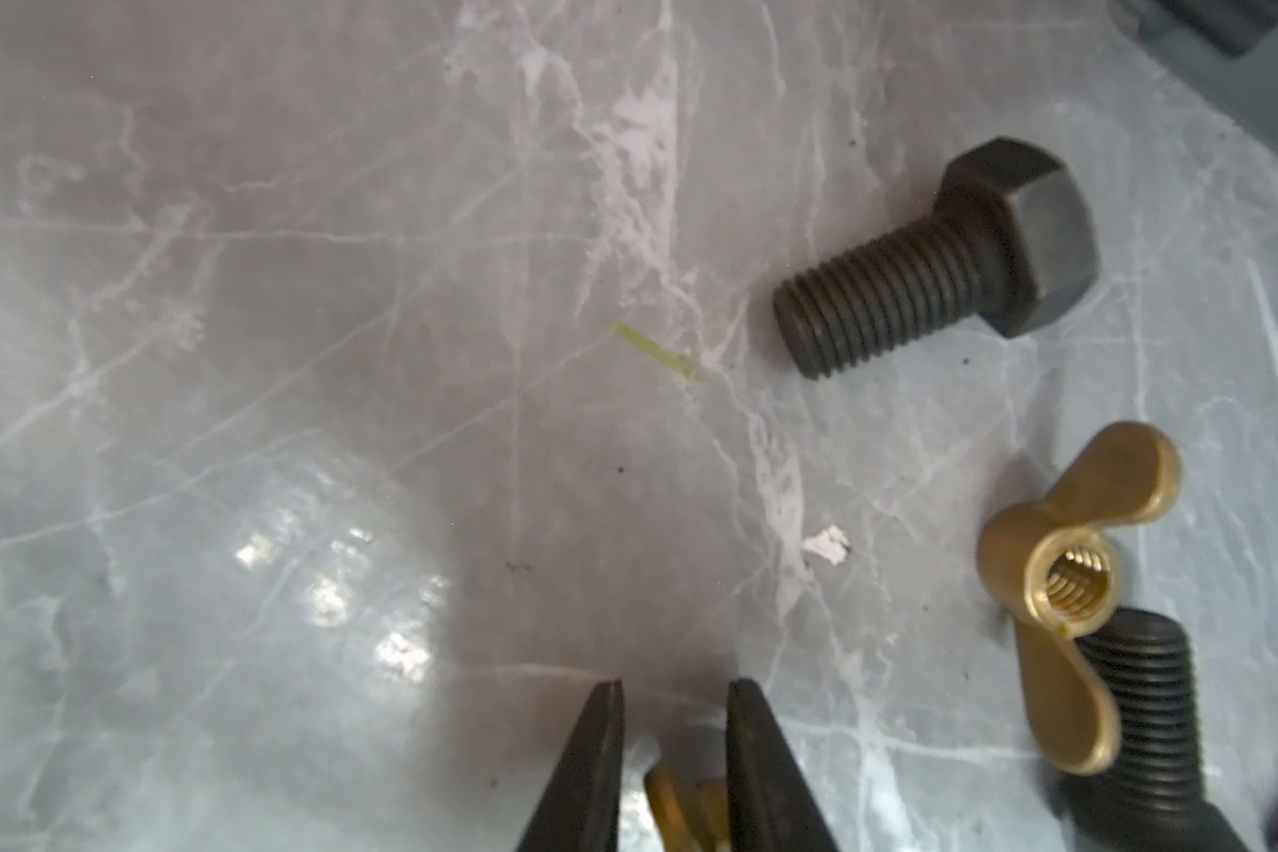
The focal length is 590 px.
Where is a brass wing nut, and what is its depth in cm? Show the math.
Location: (1048, 558)
Opposite edges: (1030, 727), (1098, 433)
Size in pixels = √((1098 - 1030)² + (727 - 433)²) = 302 px
Physical size ≈ 4.6 cm
Depth = focal length × physical size / size in pixels = 590 × 4.6 / 302 = 9.0 cm
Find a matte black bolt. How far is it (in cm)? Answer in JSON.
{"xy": [1001, 257], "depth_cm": 8.1}
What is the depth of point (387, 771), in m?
0.094
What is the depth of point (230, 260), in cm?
8.7
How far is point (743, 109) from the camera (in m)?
0.095
